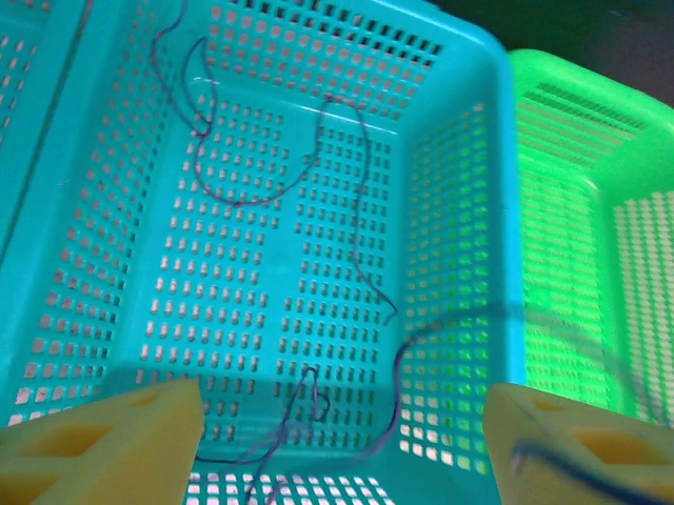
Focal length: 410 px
Tell me the gap between the fingertips and the green basket seen at (595,139). Use meters. Number only. 0.434
Lateral offset, tool tip to the teal basket seen at (139,281), in meters? left: 0.135
How much more forward travel do the fingers need to be level with the teal basket seen at (139,281), in meters? Number only. 0.163
